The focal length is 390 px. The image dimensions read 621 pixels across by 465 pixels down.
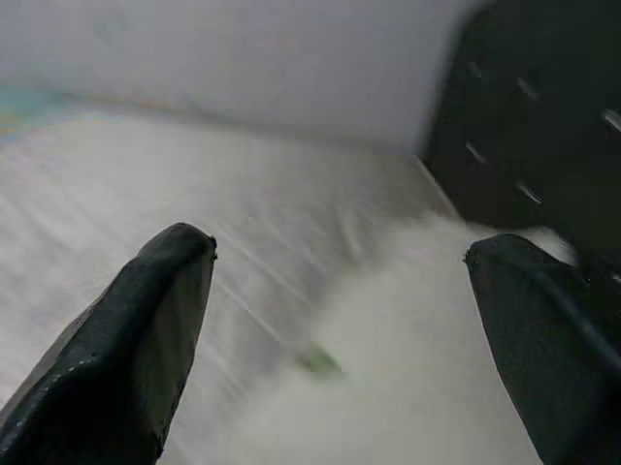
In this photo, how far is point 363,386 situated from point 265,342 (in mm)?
231

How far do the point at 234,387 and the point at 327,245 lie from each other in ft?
1.278

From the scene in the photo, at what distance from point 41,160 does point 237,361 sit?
81.6 centimetres

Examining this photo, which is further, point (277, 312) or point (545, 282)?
point (277, 312)

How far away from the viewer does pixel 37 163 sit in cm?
98.6

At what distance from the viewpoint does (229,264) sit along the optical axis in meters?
0.732

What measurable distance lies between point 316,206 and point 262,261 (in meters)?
0.265

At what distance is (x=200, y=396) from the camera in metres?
0.490

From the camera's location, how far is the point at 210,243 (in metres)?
0.100

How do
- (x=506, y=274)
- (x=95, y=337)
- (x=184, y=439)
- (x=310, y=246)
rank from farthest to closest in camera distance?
1. (x=310, y=246)
2. (x=184, y=439)
3. (x=506, y=274)
4. (x=95, y=337)

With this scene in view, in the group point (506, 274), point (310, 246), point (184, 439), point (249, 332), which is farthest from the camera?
point (310, 246)

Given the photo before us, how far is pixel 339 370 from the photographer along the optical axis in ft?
1.354

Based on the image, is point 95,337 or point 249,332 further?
point 249,332

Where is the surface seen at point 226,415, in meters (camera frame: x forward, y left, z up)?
(0.475, 0.099, -0.222)

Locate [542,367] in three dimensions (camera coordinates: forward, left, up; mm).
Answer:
(73, -43, -25)

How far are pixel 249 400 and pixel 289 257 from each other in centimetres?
32.9

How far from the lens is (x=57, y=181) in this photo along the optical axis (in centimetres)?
91.9

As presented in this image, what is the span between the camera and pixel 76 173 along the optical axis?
0.961m

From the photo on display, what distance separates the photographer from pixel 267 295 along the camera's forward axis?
2.203 ft

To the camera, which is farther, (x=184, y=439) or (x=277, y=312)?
(x=277, y=312)

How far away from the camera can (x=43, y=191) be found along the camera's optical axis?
88.0 cm

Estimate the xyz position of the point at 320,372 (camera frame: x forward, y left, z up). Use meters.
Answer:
(0.422, -0.012, -0.152)
